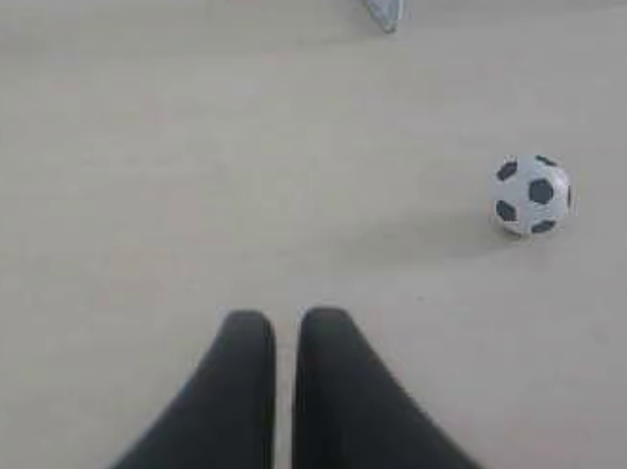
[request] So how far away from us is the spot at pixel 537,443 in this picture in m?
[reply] 0.335 metres.
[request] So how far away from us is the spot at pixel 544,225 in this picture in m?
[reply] 0.419 metres.
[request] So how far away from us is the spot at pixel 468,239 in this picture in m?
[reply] 0.424 metres.
